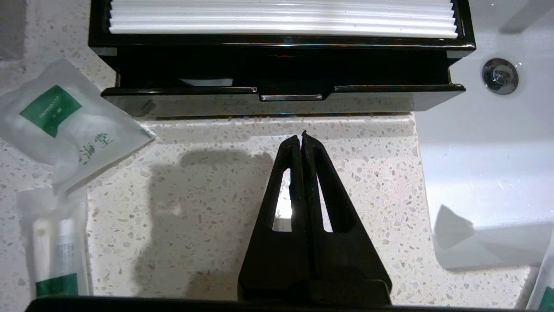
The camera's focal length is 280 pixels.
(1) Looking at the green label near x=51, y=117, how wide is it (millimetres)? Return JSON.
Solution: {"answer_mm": 28}
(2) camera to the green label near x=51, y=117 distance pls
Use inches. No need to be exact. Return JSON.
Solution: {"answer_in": 7}
